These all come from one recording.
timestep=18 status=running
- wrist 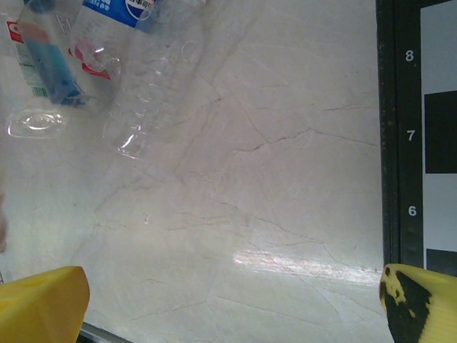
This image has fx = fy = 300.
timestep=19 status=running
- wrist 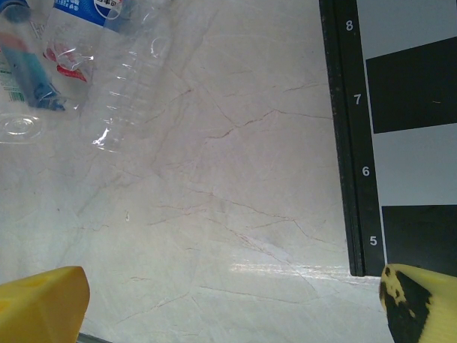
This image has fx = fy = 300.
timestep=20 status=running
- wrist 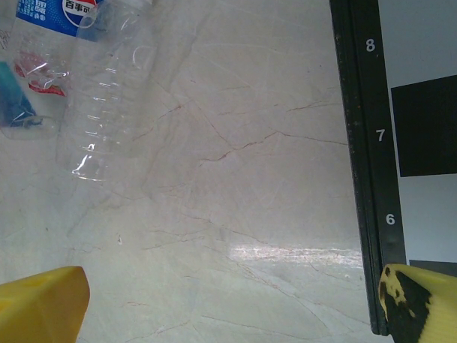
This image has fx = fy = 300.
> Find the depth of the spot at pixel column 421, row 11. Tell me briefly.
Its depth is about 0.12 meters.
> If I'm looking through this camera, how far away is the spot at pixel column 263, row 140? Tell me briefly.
Around 0.20 meters.
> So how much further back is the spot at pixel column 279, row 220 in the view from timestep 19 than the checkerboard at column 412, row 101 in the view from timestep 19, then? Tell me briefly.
Depth difference is 0.09 meters.
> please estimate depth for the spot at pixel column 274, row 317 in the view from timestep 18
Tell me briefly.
Roughly 0.26 meters from the viewpoint.
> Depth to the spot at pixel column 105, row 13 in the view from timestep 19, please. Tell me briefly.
It's 0.25 meters away.
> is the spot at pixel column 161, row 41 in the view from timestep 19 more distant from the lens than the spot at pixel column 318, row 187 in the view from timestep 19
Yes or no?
yes
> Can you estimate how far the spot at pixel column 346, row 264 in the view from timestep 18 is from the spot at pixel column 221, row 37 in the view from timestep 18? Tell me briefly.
Close to 0.20 meters.
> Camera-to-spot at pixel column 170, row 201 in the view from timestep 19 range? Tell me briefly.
Approximately 0.29 meters.
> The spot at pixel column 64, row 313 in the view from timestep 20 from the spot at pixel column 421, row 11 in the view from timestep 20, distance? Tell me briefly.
It comes to 0.16 meters.
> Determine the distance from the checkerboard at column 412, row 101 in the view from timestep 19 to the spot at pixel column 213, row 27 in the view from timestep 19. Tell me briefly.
My estimate is 0.17 meters.
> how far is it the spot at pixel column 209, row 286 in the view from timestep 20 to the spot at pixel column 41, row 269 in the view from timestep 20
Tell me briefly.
That's roughly 0.28 meters.
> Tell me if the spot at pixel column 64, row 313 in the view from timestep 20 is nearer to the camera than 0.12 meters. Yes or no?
yes
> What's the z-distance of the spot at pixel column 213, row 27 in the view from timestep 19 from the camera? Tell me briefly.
Looks like 0.24 meters.
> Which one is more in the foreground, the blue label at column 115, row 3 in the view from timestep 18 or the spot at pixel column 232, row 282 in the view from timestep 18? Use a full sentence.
The nearer one is the blue label at column 115, row 3 in the view from timestep 18.
